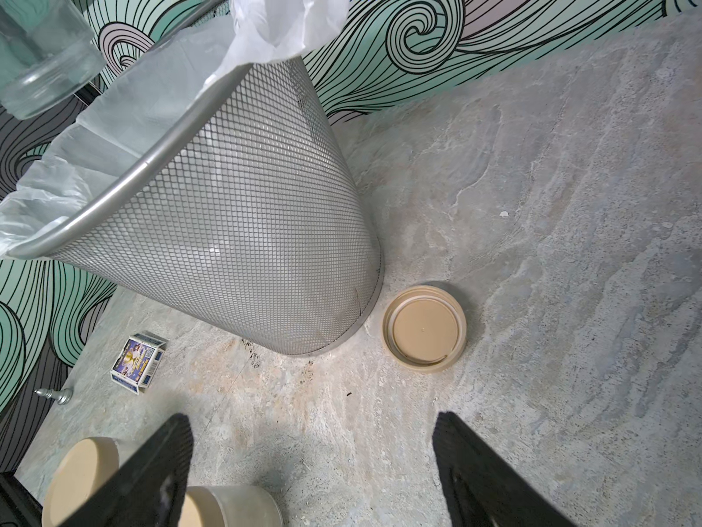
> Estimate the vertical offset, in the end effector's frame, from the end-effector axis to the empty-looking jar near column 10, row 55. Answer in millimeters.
It's 114 millimeters up.
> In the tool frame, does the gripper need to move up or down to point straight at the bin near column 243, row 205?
Shift up.
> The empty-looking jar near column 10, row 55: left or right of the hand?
Left, judging by the image.
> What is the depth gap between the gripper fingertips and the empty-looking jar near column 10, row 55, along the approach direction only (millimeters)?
Roughly 171 millimeters ahead of the tips.
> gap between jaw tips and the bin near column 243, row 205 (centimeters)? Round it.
Close to 12 centimeters.
